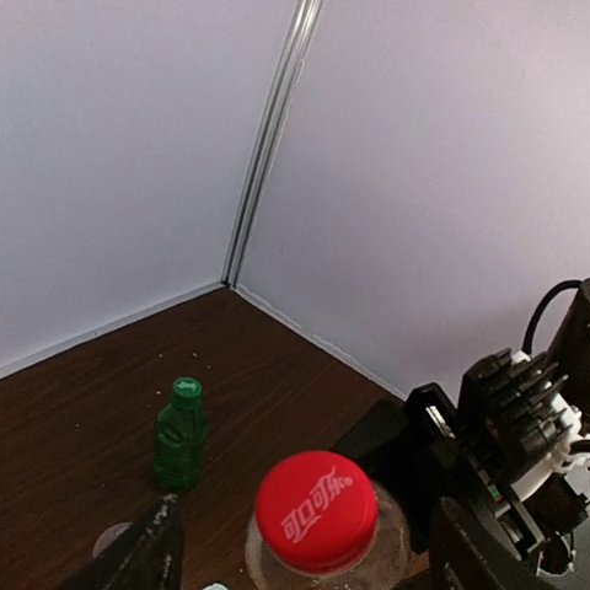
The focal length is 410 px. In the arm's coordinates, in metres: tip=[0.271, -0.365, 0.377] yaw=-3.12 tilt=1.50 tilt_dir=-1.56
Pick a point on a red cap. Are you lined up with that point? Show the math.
Red cap: at (317, 510)
Spot straight below the gripper: (306, 521)
Gap right in the picture: about 0.000 m
Gap up in the picture: about -0.001 m
Picture right, in the arm's axes = (cos(yaw), sin(yaw)) = (cos(-3.12), sin(-3.12)) = (-1.000, -0.022)
Picture up, in the arm's axes = (-sin(yaw), cos(yaw)) = (0.022, -1.000)
Move = gap right * picture right + gap up * picture up = 0.000 * (-1.000, -0.022) + (-0.001) * (0.022, -1.000) = (0.000, 0.001) m
Goal = tip + move = (0.271, -0.365) + (0.000, 0.001) = (0.271, -0.364) m
Distance to move = sqrt(0.000^2 + 0.001^2) = 0.001 m
Lined up (within 0.02 m)? 0.001 < 0.02, so yes
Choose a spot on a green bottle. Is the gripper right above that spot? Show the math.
Green bottle: at (181, 424)
Spot straight below the gripper: (306, 521)
Gap right in the picture: about -0.072 m
Gap up in the picture: about 0.237 m
Picture right, in the arm's axes = (cos(yaw), sin(yaw)) = (cos(-3.12), sin(-3.12)) = (-1.000, -0.022)
Picture up, in the arm's axes = (-sin(yaw), cos(yaw)) = (0.022, -1.000)
Move = gap right * picture right + gap up * picture up = -0.072 * (-1.000, -0.022) + 0.237 * (0.022, -1.000) = (0.077, -0.235) m
Goal = tip + move = (0.271, -0.365) + (0.077, -0.235) = (0.348, -0.600) m
Distance to move = sqrt(0.077^2 + (-0.235)^2) = 0.247 m
Lined up (within 0.02 m)? 0.247 >= 0.02, so no
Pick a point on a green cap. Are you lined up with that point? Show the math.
Green cap: at (186, 398)
Spot straight below the gripper: (306, 521)
Gap right in the picture: about -0.070 m
Gap up in the picture: about 0.241 m
Picture right, in the arm's axes = (cos(yaw), sin(yaw)) = (cos(-3.12), sin(-3.12)) = (-1.000, -0.022)
Picture up, in the arm's axes = (-sin(yaw), cos(yaw)) = (0.022, -1.000)
Move = gap right * picture right + gap up * picture up = -0.070 * (-1.000, -0.022) + 0.241 * (0.022, -1.000) = (0.075, -0.239) m
Goal = tip + move = (0.271, -0.365) + (0.075, -0.239) = (0.346, -0.604) m
Distance to move = sqrt(0.075^2 + (-0.239)^2) = 0.250 m
Lined up (within 0.02 m)? 0.250 >= 0.02, so no
